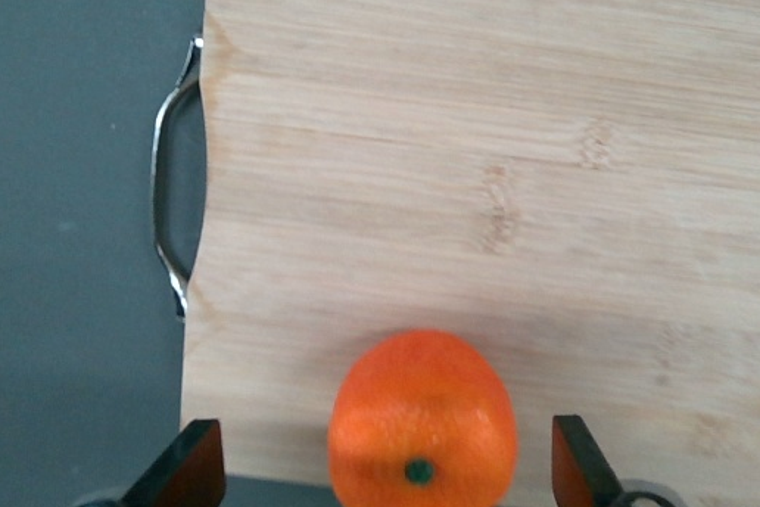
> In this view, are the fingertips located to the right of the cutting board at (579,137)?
no
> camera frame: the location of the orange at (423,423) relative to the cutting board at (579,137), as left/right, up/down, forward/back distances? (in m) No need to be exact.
0.06 metres to the left; 0.10 metres down; 0.04 metres back
